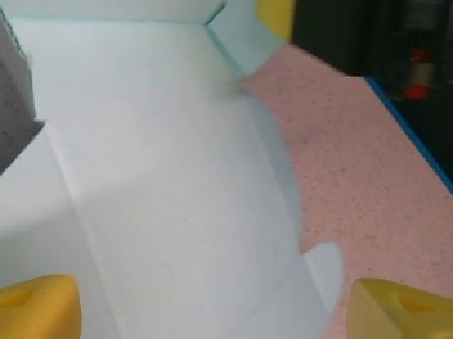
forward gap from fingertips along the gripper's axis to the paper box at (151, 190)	9.1 centimetres
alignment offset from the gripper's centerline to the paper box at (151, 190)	left by 2.4 centimetres and down by 3.9 centimetres
